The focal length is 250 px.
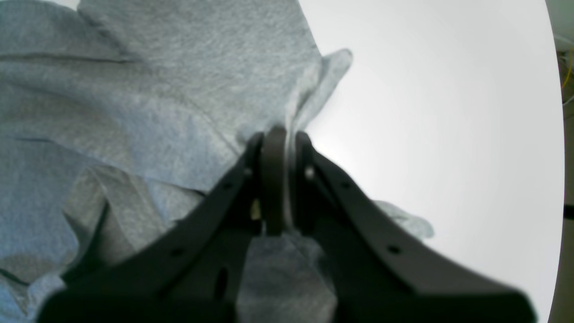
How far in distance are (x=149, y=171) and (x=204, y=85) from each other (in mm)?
67

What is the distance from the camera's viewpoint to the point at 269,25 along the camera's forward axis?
0.173 meters

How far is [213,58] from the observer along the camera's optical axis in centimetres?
17.0

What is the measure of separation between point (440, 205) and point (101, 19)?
0.283 metres

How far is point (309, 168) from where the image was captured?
0.303ft

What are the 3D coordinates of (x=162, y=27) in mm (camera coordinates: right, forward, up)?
(-87, 167, 92)

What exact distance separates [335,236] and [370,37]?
187mm

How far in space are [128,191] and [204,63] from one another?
0.326ft

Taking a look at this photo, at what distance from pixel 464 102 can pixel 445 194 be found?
0.256 feet

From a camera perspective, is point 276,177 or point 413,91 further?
point 413,91

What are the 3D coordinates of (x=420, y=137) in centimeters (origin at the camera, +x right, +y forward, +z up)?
(10.8, 20.1, 2.0)

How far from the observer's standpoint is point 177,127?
0.154m

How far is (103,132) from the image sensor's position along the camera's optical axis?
161 mm

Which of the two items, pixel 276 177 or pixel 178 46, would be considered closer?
pixel 276 177

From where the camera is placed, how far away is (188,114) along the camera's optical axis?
153 millimetres

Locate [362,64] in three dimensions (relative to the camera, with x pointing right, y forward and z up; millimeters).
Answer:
(60, 204, 81)

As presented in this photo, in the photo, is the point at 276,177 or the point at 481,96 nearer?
the point at 276,177

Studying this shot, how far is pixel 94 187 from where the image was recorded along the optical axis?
161mm

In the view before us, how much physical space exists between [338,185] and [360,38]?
6.72 inches

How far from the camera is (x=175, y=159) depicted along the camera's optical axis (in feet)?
0.510

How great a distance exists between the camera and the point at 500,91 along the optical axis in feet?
0.666
